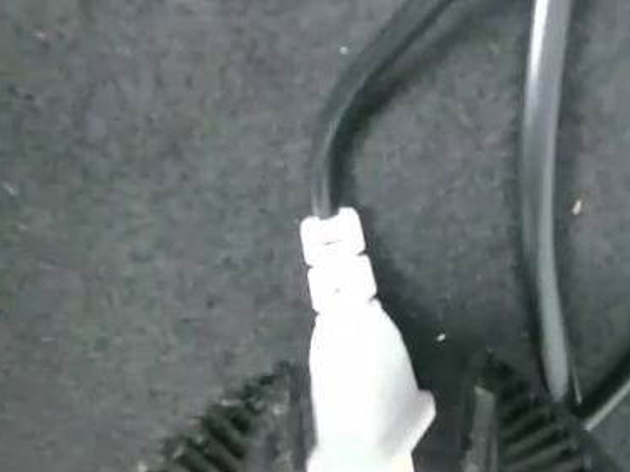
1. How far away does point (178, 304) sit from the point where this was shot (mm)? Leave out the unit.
126
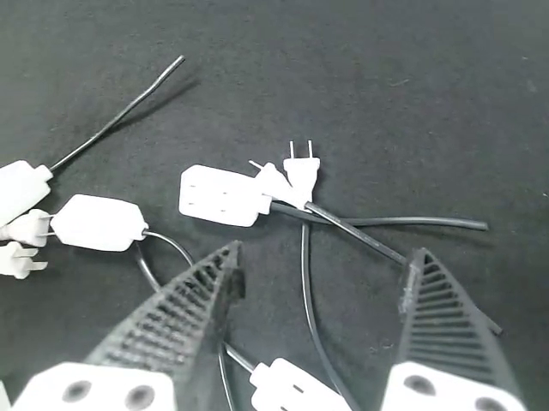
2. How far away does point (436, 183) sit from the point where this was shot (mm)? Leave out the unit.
251
